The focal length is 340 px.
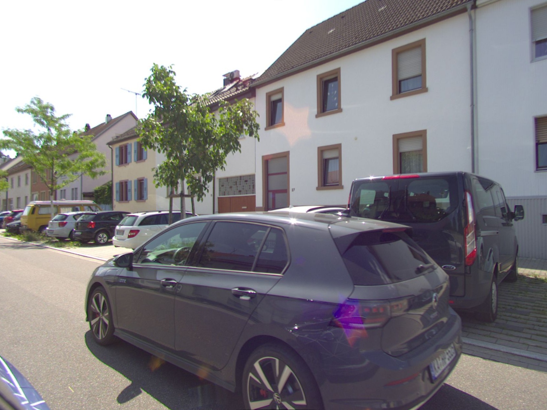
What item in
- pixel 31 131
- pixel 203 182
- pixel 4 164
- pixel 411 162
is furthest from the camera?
pixel 4 164

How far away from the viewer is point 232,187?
731 inches

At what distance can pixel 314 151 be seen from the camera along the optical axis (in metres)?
14.6

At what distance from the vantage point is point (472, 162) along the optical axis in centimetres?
1040

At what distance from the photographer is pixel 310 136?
14776 mm

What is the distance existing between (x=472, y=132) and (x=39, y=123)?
2062cm

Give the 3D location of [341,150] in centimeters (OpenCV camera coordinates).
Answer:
(275, -214, 1366)

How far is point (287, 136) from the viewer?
15.7 meters

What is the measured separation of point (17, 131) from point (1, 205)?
52935 millimetres

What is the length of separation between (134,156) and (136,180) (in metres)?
1.86

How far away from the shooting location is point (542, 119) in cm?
934

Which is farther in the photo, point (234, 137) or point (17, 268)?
point (17, 268)

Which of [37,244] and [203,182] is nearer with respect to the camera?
[203,182]

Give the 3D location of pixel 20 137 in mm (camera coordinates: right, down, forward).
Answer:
(-12752, -3304, 17484)

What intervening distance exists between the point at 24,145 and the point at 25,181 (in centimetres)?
3789

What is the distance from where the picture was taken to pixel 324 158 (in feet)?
47.4

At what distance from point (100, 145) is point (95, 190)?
4546 millimetres

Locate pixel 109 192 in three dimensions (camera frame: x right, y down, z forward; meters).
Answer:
(-13.94, -1.05, 29.36)

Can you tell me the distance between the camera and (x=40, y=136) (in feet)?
60.4

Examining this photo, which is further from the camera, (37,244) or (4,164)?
(4,164)

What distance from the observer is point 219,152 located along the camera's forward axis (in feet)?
28.5

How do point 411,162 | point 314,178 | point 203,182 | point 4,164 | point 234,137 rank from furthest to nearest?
point 4,164, point 314,178, point 411,162, point 203,182, point 234,137

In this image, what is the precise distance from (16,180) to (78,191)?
25.9 m
